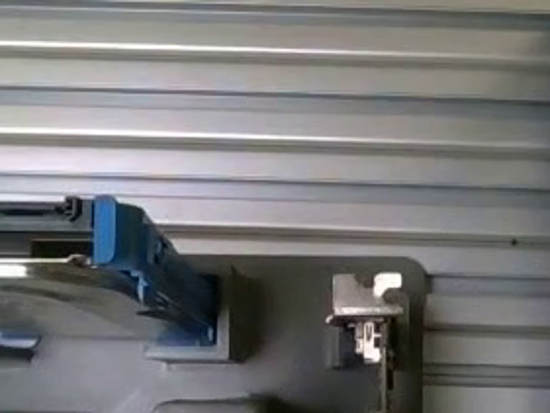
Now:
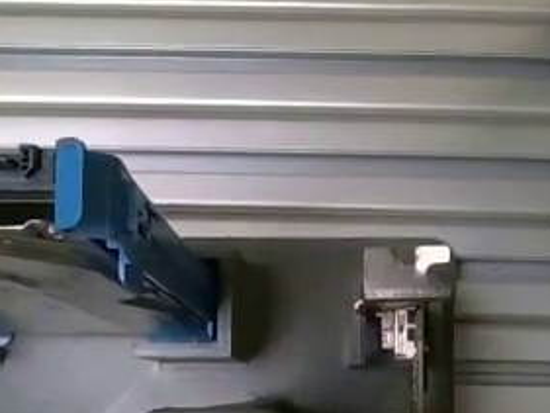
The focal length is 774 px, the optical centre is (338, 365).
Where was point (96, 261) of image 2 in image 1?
[120, 283]
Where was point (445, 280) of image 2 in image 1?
[400, 301]
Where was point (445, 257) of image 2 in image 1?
[398, 282]
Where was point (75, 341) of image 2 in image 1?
[93, 343]
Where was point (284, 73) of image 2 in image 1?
[278, 111]
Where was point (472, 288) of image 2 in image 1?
[441, 300]
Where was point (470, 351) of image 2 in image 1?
[438, 355]
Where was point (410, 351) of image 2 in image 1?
[376, 356]
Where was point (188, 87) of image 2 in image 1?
[194, 122]
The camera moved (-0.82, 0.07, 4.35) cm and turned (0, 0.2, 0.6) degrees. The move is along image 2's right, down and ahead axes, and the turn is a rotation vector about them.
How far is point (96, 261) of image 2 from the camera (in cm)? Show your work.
Same point in image 1: (120, 283)
Lens distortion: small
Corrected for the turn = (120, 283) rotated by (0, -0.2, -0.6) degrees = (116, 285)
Disparity in y = 285 - 261 = 24 px
Pixels from centre = 285 - 365 = -80 px
Depth = (focal length * move down - pixels from centre * move ahead) / disparity = (774 * 0.07 - (-80) * 4.35) / 24 = (54.18 - (-348)) / 24 = 402.18 / 24 = 16.8 cm
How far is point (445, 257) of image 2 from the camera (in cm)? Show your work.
Same point in image 1: (398, 282)
Lens distortion: small
Corrected for the turn = (398, 282) rotated by (0, -0.2, -0.6) degrees = (394, 281)
Disparity in x = 394 - 445 = -51 px
Pixels from centre = 394 - 338 = 56 px
Depth = (focal length * move right - pixels from centre * move ahead) / disparity = (774 * (-0.82) - 56 * 4.35) / (-51) = (-634.68 - 243.6) / (-51) = -878.28 / (-51) = 17.2 cm
